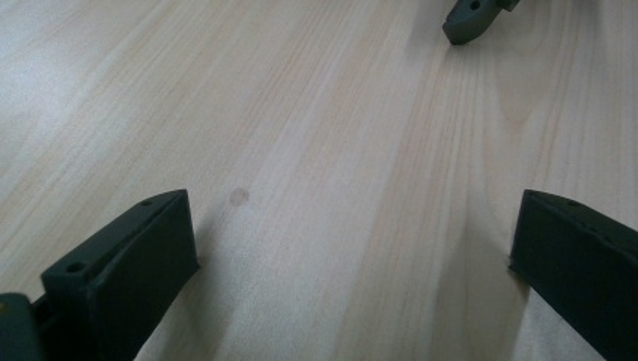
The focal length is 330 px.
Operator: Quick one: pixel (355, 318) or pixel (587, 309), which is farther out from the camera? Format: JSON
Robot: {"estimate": "pixel (355, 318)"}
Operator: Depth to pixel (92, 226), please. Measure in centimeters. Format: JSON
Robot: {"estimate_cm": 10.0}
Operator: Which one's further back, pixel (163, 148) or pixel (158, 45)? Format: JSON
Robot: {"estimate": "pixel (158, 45)"}
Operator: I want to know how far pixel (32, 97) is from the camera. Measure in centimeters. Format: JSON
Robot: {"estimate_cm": 12.2}
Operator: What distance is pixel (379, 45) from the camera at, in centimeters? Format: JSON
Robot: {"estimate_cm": 13.5}
